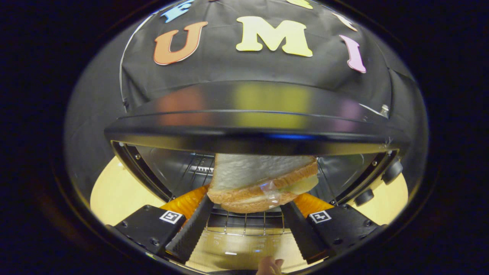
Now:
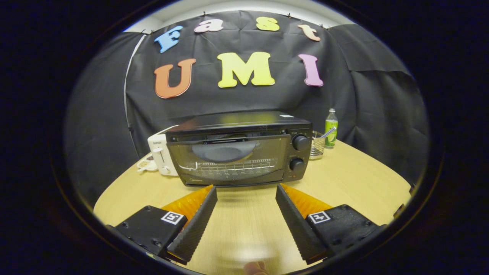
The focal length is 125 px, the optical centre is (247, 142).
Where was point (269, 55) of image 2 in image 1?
[304, 26]
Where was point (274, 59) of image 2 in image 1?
[311, 31]
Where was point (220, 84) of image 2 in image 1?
[238, 47]
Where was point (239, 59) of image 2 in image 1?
[266, 23]
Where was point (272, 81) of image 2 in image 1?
[309, 53]
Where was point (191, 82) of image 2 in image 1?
[200, 45]
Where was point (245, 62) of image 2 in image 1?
[274, 27]
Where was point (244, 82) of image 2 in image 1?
[273, 48]
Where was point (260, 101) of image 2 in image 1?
[292, 73]
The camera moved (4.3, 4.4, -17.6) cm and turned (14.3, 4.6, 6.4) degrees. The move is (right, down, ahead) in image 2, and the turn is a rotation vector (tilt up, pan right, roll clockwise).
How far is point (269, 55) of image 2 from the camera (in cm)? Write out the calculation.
Same point in image 1: (304, 26)
Lens distortion: too large to triangulate
Estimated depth ~ 62.1 cm
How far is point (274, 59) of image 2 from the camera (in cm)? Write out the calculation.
Same point in image 1: (311, 31)
Lens distortion: too large to triangulate
Estimated depth ~ 62.9 cm
